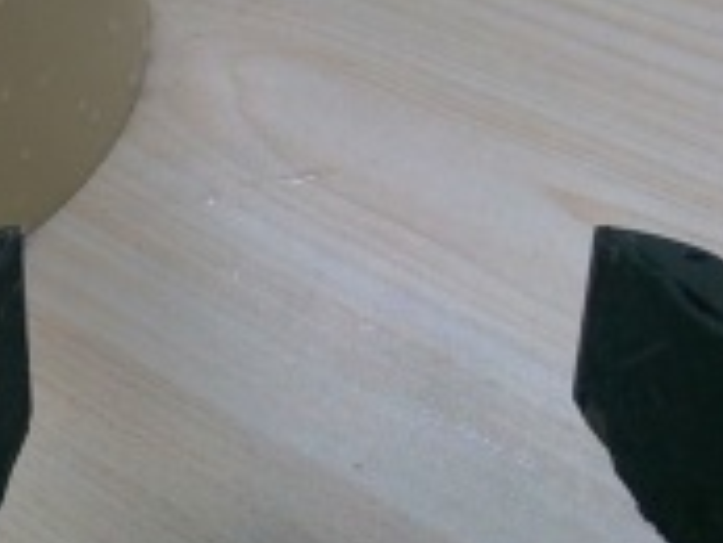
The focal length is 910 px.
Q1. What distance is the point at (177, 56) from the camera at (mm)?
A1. 189 mm

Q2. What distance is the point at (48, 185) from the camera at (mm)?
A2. 157 mm

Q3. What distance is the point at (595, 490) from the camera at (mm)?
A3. 148 mm

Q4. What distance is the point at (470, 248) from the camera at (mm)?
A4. 170 mm

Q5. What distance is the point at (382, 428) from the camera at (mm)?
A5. 150 mm

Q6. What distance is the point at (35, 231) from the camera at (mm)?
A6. 163 mm

